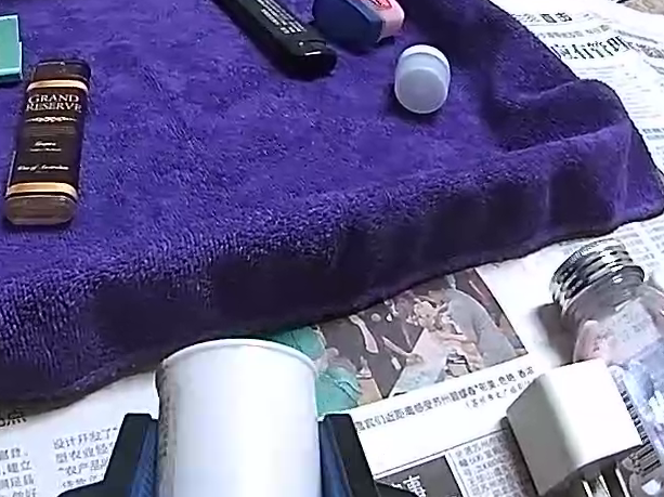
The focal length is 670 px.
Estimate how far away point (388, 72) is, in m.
0.279
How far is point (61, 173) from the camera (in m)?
0.200
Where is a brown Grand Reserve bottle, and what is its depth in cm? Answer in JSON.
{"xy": [46, 142], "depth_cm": 20.8}
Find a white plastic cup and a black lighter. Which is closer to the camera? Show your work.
White plastic cup: at (239, 435), depth ≈ 10.1 cm
Black lighter: at (275, 25), depth ≈ 27.2 cm
Compare the depths: 10.1 < 27.2
Closer: white plastic cup
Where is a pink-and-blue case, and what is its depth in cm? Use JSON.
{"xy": [360, 13], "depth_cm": 27.6}
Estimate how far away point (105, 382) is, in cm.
17.0
